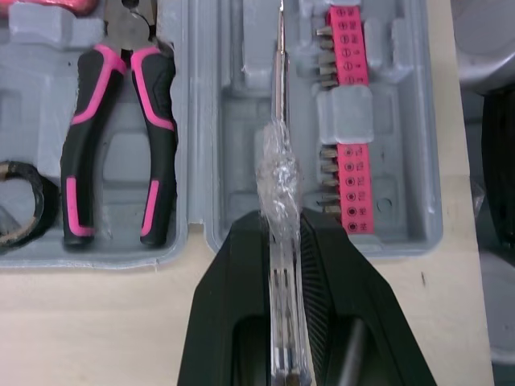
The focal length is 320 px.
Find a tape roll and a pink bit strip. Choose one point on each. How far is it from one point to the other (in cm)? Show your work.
Tape roll: pixel (39, 202), depth ≈ 15.7 cm
Pink bit strip: pixel (348, 48), depth ≈ 16.8 cm
Gap in the image plane ≈ 17.7 cm
Depth gap = 16.8 − 15.7 = 1.1 cm
Distance = √(gap in the image plane² + depth gap²) = √(17.7² + 1.1²) = 17.7 cm
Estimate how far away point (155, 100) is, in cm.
16.2
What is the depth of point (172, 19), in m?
0.169
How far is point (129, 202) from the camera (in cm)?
16.6
